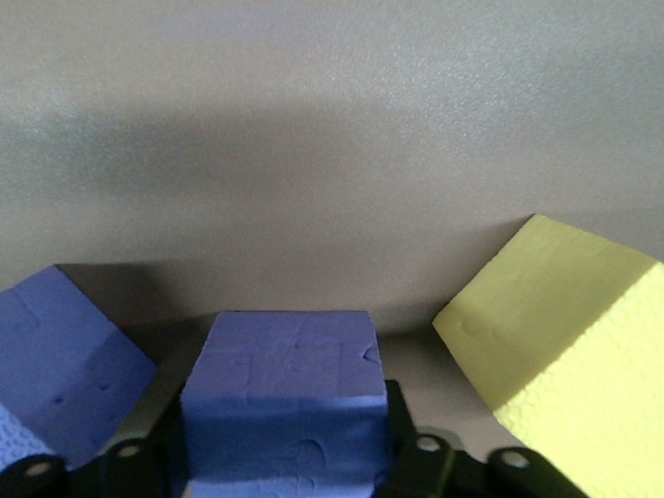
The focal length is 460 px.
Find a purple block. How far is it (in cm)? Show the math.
Pixel: (284, 402)
Edges: (181, 413), (387, 413)
Span in pixels = 387 - 181 = 206 px
Actual span ≈ 5.8 cm
Depth = focal length × actual span / span in pixels = 460 × 5.8 / 206 = 13.0 cm
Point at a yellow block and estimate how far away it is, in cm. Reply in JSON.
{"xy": [577, 362], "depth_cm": 11.6}
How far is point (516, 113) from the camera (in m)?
0.16
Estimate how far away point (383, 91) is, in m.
0.16
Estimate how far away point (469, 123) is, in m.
0.16
